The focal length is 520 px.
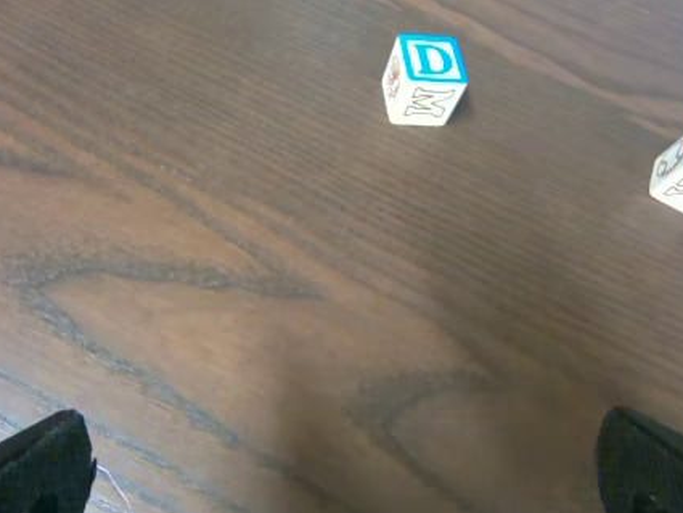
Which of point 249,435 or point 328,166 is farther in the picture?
point 328,166

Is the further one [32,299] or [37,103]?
[37,103]

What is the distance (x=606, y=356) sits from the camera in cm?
22.5

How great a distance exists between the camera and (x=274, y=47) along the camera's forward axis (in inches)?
10.47

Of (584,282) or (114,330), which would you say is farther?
(584,282)

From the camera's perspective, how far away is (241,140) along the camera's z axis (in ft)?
0.778

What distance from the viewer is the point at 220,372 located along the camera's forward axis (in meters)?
0.191

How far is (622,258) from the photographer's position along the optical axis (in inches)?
9.82

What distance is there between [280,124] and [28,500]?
0.195 metres

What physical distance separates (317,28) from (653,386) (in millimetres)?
236

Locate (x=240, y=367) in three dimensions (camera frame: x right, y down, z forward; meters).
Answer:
(-0.038, 0.041, 0.194)

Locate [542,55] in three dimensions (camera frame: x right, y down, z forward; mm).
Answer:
(116, -117, 303)

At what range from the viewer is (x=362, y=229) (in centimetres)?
22.9

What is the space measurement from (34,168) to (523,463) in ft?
0.747

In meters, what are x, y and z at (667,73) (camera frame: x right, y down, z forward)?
(0.198, -0.111, 0.317)

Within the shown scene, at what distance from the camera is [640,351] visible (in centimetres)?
22.9

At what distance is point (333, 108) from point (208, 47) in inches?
2.74

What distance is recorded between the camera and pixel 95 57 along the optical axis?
24.2 centimetres

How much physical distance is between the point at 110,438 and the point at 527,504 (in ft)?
0.497

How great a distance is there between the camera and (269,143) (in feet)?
0.786

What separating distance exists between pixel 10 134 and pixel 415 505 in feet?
0.720
